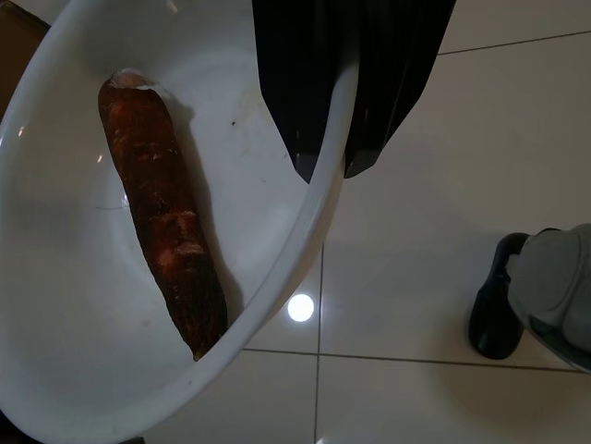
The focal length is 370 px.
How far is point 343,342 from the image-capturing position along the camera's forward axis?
0.595 metres

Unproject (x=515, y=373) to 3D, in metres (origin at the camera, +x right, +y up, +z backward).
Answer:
(0.323, -0.213, -0.531)

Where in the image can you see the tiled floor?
(463, 186)

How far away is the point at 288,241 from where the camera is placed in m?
0.072

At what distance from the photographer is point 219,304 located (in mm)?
112

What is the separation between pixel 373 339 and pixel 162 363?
0.513m

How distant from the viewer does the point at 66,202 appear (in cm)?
16.9

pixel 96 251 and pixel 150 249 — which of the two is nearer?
pixel 150 249

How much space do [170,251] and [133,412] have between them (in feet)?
0.155

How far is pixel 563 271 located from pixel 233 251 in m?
0.285

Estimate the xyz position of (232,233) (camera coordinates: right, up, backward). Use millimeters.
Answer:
(-22, -2, -130)

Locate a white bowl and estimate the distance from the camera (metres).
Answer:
(55,388), 0.120 metres

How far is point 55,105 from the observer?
16.4cm

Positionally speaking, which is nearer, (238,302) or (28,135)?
(238,302)

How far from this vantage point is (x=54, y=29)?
15.1 centimetres

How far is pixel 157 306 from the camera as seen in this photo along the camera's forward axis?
0.465 feet

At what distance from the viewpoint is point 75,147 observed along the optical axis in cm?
17.1

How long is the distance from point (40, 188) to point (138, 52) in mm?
76

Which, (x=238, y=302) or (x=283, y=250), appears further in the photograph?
(x=238, y=302)

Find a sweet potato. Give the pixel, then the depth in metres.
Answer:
[166, 222], 0.122 metres
